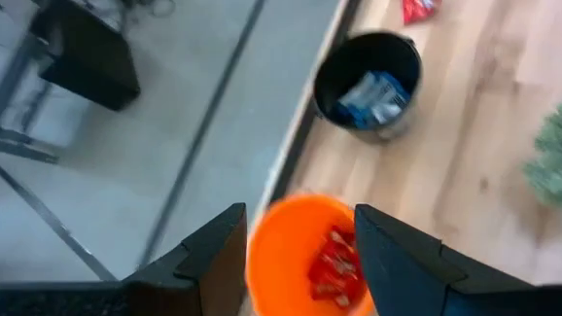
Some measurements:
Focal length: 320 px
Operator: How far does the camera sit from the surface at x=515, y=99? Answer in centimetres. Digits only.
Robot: 44.2
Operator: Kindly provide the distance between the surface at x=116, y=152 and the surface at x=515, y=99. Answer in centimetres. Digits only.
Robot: 229.8
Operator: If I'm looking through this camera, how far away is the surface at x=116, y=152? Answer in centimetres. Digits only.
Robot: 218.9
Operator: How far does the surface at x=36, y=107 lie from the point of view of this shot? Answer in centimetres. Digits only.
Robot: 238.7
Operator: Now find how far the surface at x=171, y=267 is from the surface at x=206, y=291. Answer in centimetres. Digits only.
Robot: 0.9
